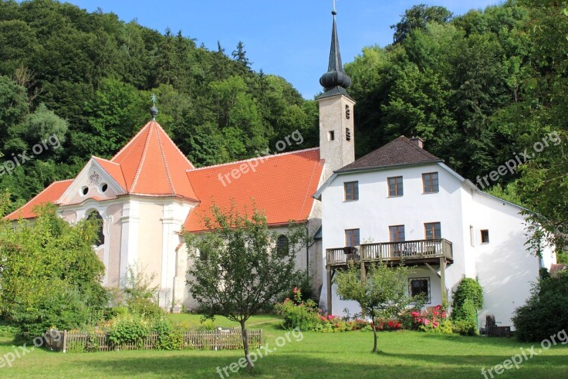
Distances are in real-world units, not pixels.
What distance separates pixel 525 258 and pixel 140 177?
21.4m

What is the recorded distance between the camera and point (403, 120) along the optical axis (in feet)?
160

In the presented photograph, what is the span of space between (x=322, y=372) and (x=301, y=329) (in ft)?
38.2

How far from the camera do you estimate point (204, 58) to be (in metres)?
78.1

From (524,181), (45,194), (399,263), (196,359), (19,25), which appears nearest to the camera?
(524,181)

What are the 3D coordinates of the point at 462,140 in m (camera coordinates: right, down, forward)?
(12.83, -3.55, 45.06)

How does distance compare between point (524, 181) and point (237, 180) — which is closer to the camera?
point (524, 181)

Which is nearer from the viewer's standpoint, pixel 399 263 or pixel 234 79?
pixel 399 263

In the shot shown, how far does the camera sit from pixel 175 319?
96.5 ft

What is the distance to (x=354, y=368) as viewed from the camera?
15186 millimetres

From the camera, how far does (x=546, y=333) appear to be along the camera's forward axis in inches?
842

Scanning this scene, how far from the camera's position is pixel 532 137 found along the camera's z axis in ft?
43.5

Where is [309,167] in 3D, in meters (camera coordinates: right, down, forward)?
(1.52, -1.27, 36.85)

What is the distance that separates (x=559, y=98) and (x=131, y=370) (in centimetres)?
1147

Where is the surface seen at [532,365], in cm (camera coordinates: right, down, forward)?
(598, 423, 1513)

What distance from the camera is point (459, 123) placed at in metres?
46.9

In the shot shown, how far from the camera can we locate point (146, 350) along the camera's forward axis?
2027cm

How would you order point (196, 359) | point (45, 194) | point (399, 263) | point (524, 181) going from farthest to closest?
point (45, 194)
point (399, 263)
point (196, 359)
point (524, 181)

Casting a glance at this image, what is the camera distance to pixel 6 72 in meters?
60.7

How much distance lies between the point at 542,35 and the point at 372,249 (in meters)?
16.6

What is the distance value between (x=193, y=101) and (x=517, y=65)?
103 feet

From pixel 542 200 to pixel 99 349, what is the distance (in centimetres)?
1427
